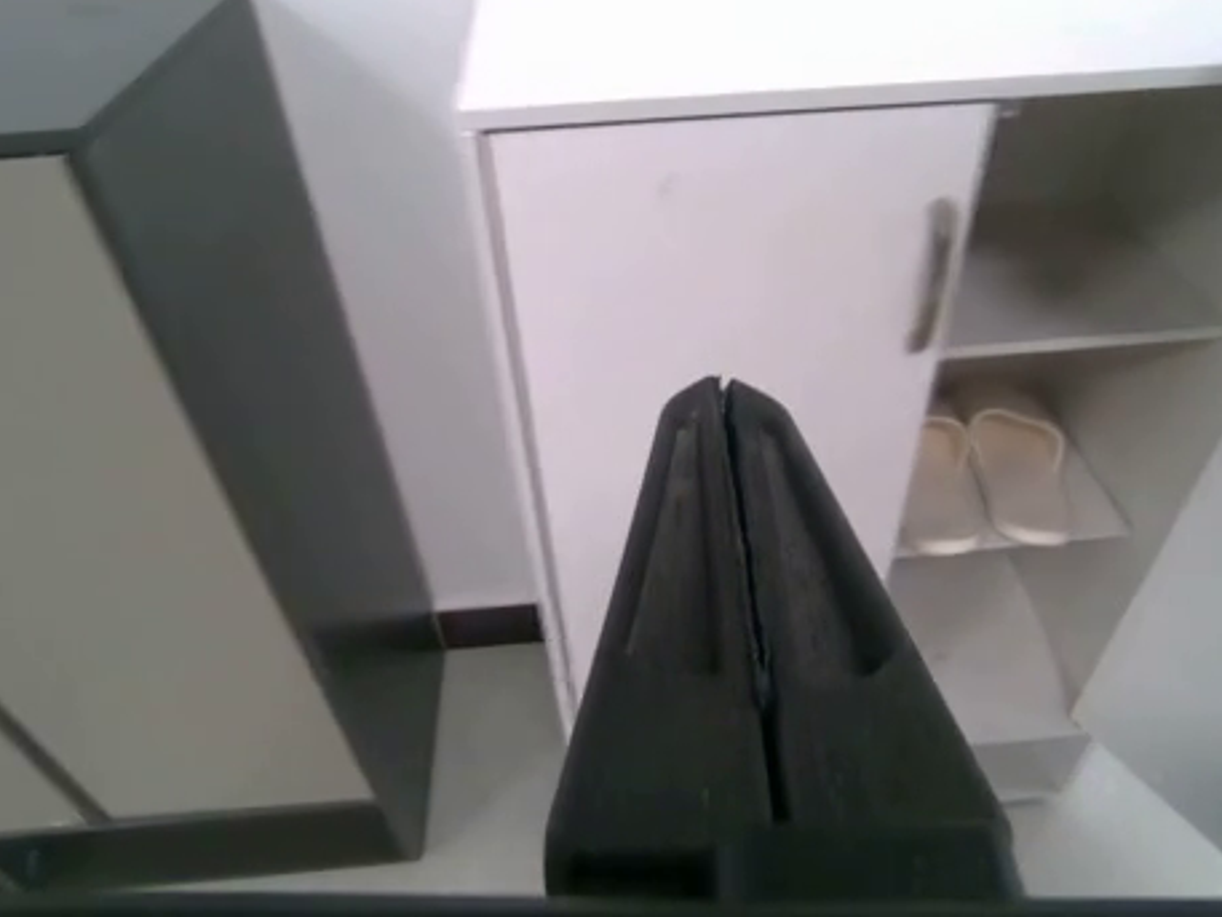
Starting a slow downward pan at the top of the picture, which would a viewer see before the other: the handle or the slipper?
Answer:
the handle
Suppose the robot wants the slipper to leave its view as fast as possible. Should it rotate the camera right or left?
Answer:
left
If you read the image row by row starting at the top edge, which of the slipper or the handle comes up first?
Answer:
the handle
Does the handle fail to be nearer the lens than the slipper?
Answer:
no
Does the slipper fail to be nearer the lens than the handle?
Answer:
yes
